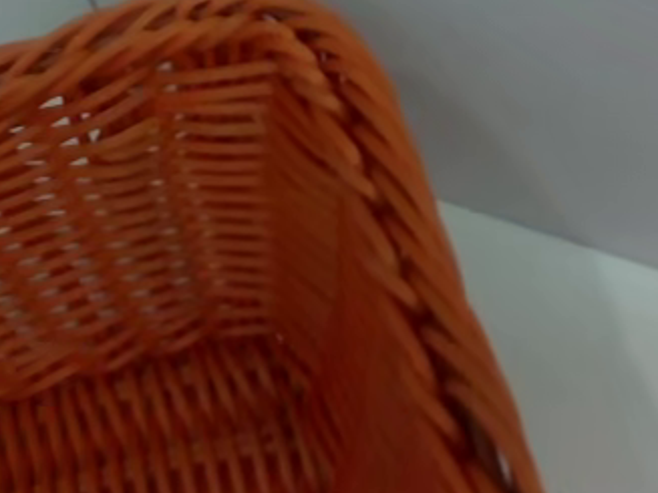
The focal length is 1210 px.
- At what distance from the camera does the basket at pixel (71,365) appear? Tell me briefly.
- Somewhere near 0.335 m.
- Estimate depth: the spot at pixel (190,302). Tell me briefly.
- Looks like 0.328 m.
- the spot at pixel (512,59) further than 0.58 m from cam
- no
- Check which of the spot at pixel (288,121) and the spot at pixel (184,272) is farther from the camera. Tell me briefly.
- I'd go with the spot at pixel (184,272).
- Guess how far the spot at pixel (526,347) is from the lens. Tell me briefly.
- 0.314 m or so.
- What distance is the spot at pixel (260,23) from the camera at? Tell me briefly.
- That's 0.252 m.
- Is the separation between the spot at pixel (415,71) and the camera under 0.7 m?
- yes
